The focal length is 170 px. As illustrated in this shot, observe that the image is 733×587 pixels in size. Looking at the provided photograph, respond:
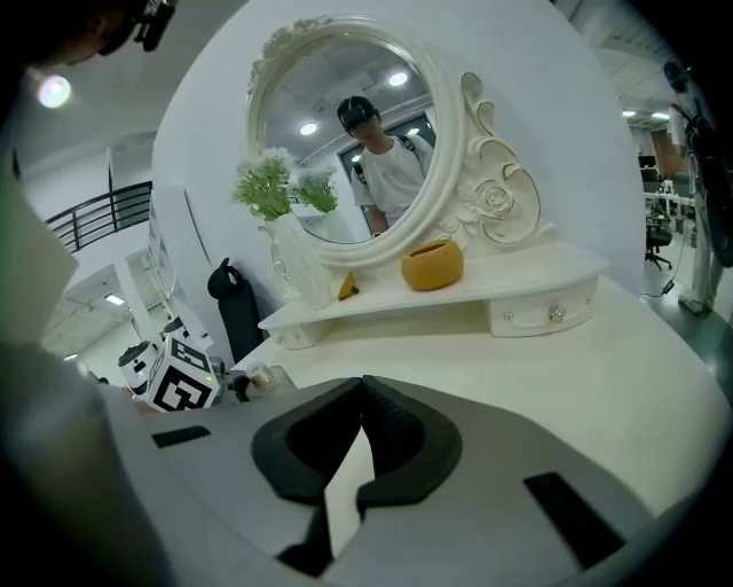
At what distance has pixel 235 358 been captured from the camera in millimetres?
841

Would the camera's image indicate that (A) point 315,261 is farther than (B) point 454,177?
Yes

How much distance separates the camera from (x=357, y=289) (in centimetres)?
37.3

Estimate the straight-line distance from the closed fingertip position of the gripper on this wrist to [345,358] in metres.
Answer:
0.239

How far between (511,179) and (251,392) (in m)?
0.505

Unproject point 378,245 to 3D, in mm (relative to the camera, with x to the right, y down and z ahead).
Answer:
(25, -90, 341)

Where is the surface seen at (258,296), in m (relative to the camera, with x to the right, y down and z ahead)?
(-0.550, 0.030, 0.799)

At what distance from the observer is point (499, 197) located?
21.8 centimetres

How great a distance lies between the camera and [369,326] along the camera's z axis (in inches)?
15.89

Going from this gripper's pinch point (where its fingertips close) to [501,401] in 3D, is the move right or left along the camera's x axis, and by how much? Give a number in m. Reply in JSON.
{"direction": "right", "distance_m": 0.153}

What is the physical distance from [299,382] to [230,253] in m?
0.850

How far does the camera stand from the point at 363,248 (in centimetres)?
35.5

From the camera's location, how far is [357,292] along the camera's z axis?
0.372 meters

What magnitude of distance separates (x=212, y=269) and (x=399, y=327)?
4.348ft

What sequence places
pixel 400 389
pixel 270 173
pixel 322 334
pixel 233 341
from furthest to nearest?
pixel 233 341, pixel 322 334, pixel 270 173, pixel 400 389

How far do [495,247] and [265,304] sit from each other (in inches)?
36.24

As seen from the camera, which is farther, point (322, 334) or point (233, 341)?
point (233, 341)

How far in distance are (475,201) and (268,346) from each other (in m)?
0.664

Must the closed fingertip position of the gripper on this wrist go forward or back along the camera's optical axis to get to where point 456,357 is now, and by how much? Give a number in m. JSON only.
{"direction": "forward", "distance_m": 0.120}

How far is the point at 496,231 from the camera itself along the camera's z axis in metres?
0.247

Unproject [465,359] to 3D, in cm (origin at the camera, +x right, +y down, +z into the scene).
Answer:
(14.0, 9.7, 21.5)

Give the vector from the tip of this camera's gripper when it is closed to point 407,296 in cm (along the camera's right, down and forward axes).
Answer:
(7.1, -4.4, 16.1)

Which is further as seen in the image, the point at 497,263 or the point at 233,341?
the point at 233,341

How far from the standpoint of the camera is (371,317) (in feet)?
1.384

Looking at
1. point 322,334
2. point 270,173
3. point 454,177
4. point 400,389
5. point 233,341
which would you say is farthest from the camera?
point 233,341

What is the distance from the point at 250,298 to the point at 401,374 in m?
0.687

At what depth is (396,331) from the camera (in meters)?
0.344
